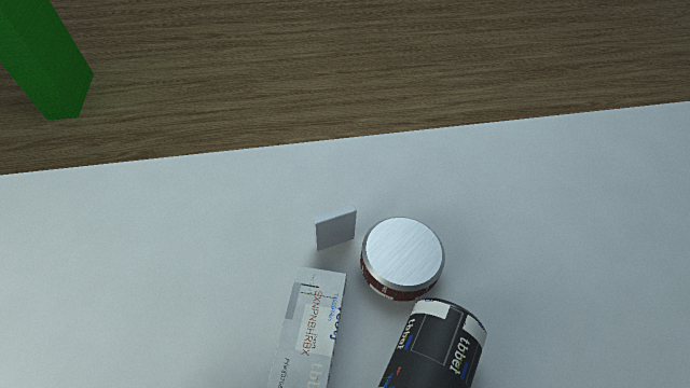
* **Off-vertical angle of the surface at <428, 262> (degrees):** 90
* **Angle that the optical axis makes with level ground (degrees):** 54
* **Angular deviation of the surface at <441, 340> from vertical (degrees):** 83
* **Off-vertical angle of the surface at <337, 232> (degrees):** 0
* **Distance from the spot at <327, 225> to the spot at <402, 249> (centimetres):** 8.0
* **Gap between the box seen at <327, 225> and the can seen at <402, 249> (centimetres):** 1.5
